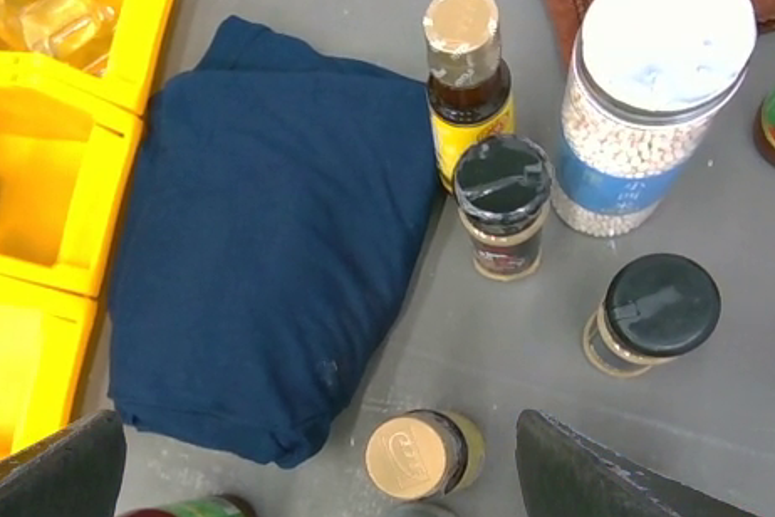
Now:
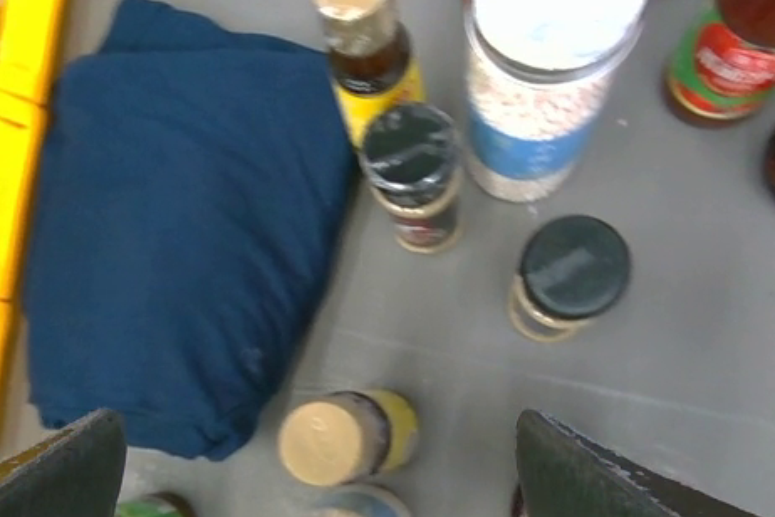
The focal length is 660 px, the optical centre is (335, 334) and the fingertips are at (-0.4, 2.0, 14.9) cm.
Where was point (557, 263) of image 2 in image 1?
[644, 300]
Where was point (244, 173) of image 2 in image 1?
[330, 191]
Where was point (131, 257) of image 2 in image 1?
[217, 265]
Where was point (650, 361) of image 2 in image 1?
[726, 404]
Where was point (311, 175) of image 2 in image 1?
[395, 197]
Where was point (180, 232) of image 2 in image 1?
[265, 244]
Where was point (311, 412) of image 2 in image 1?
[396, 426]
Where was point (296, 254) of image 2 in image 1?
[376, 273]
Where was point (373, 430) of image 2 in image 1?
[453, 450]
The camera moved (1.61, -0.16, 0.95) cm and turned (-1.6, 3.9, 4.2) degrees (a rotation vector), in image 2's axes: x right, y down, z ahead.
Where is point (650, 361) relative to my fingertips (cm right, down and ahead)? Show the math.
Match in image 1: (726, 404)
Lens distortion: small, but there's too little parallax to triangulate reliably
Estimated depth ≈ 33.9 cm
Right of the camera = (x - centre x) × depth / focal length = (650 - 335) × 33.9 / 660 = 16.2 cm
Down from the camera = (y - centre y) × depth / focal length = (361 - 334) × 33.9 / 660 = 1.4 cm
Offset = (right, down, depth) - fingertips = (16.2, 1.4, 33.9) - (-0.4, 2.0, 14.9) = (16.6, -0.6, 19.0) cm
If I closed now, would that point be between the fingertips? no
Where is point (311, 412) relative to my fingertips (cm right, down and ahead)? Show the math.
Match in image 1: (396, 426)
Lens distortion: small
With the camera's turn undone = (396, 426) rotated by (1.6, -3.9, -4.2) degrees = (357, 404)
Parallax in x = 357 - 311 = 46 px
Pixels from centre = 357 - 335 = 22 px
Depth = (focal length × move right - pixels from centre × move ahead) / parallax = (660 × 1.61 - 22 × 0.95) / 46 = (1062.6 - 20.9) / 46 = 1041.7 / 46 = 22.6 cm
Right of the camera = (x - centre x) × depth / focal length = (311 - 335) × 22.6 / 660 = -0.8 cm
Down from the camera = (y - centre y) × depth / focal length = (412 - 334) × 22.6 / 660 = 2.7 cm
Offset = (right, down, depth) - fingertips = (-0.8, 2.7, 22.6) - (-0.4, 2.0, 14.9) = (-0.4, 0.7, 7.7) cm
If I closed now, would that point be between the fingertips? no
